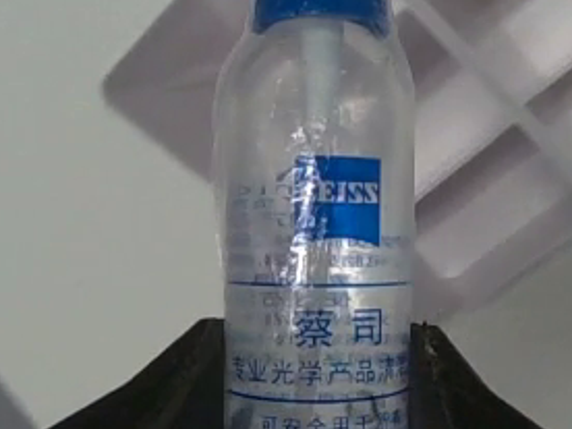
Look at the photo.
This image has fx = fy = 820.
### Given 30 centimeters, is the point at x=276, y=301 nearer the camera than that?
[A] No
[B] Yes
[B] Yes

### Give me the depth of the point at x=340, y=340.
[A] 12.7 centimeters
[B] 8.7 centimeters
[A] 12.7 centimeters

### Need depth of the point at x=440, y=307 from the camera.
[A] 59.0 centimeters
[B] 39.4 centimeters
[B] 39.4 centimeters

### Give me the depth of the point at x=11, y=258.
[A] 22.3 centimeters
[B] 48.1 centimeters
[B] 48.1 centimeters

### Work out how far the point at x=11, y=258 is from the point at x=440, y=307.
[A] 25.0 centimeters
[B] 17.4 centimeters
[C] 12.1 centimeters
[A] 25.0 centimeters

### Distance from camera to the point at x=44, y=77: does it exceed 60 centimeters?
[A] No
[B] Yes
[A] No

